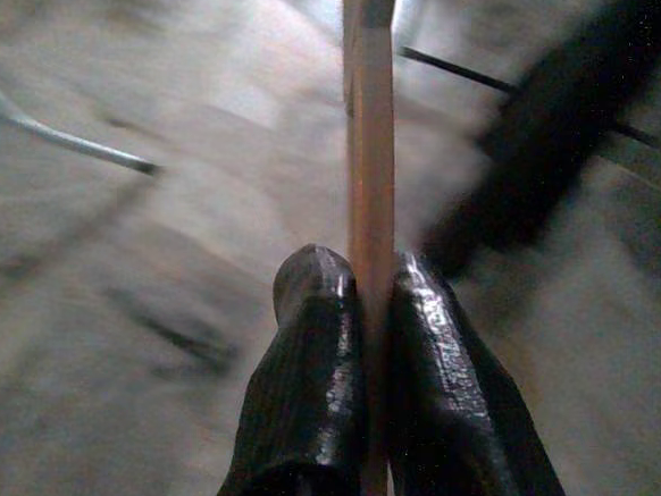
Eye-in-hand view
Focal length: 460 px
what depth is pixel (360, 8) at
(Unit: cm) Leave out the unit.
8.3
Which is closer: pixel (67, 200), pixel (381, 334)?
pixel (381, 334)
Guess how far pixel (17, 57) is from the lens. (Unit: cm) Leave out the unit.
92.9
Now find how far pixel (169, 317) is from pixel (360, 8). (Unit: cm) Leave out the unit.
73.1
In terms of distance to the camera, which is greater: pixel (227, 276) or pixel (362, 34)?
pixel (227, 276)
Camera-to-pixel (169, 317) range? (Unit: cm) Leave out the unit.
74.6
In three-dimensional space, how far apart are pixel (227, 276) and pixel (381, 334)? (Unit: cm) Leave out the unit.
72.9
